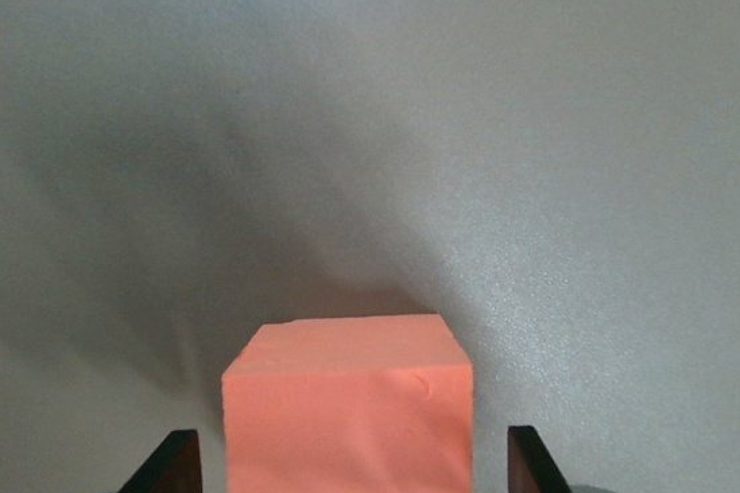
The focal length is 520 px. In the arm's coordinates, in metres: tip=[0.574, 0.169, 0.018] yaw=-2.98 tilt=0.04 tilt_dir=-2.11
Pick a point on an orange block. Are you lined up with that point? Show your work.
Orange block: pixel (349, 411)
Going straight down, the gripper lands at: (355, 434)
Gap right in the picture: about 0.000 m
Gap up in the picture: about 0.024 m
Picture right, in the arm's axes = (cos(yaw), sin(yaw)) = (cos(-2.98), sin(-2.98)) = (-0.987, -0.161)
Picture up, in the arm's axes = (-sin(yaw), cos(yaw)) = (0.161, -0.987)
Move = gap right * picture right + gap up * picture up = 0.000 * (-0.987, -0.161) + 0.024 * (0.161, -0.987) = (0.004, -0.024) m
New position = tip + move = (0.574, 0.169) + (0.004, -0.024) = (0.578, 0.145) m
Distance to move = sqrt(0.004^2 + (-0.024)^2) = 0.024 m
Lined up (within 0.02 m)? 0.024 >= 0.02, so no
